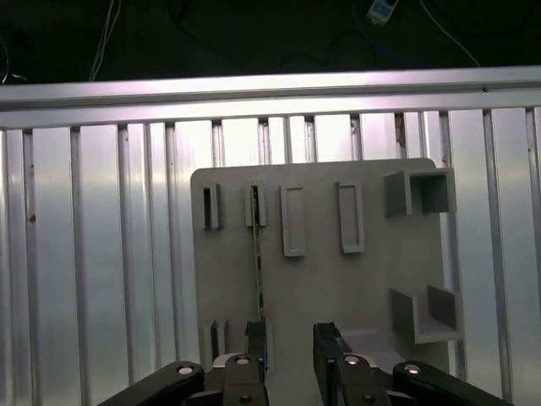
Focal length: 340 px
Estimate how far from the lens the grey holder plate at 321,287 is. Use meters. ~0.276 meters.
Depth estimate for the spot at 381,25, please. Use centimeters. ~114.3 centimeters.
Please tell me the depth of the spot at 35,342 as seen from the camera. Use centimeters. ~27.4 centimeters.
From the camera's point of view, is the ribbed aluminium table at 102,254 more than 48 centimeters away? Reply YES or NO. NO.
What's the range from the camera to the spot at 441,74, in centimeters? ~29.4 centimeters.
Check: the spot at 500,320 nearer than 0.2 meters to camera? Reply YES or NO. NO.
